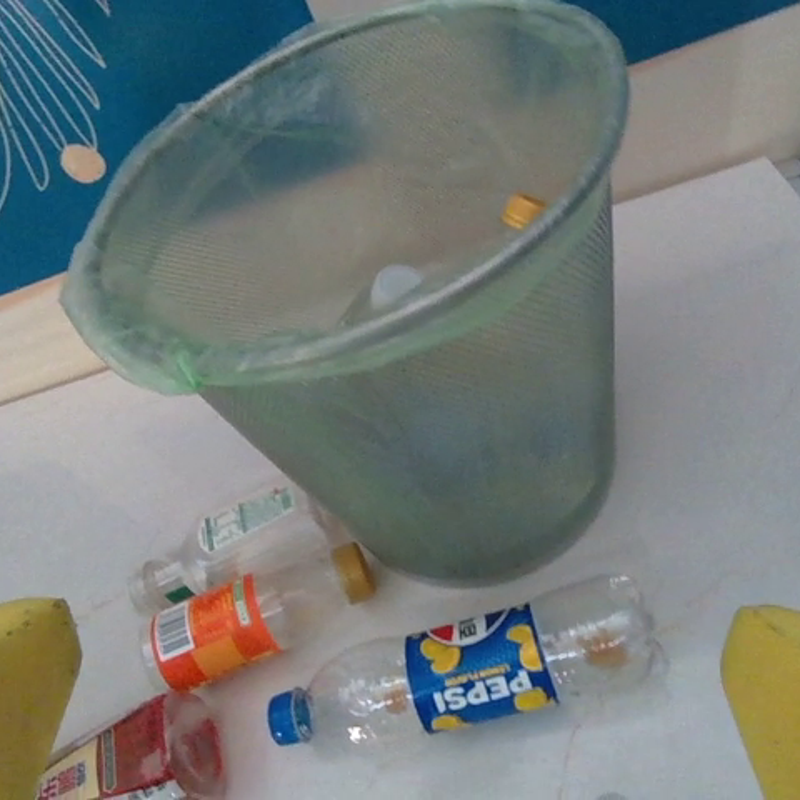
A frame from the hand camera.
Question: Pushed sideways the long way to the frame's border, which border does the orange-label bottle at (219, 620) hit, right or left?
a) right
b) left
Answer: a

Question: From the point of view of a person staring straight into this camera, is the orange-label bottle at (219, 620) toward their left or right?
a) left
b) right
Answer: b

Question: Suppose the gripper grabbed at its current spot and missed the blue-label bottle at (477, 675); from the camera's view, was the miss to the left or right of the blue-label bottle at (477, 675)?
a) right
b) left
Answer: b

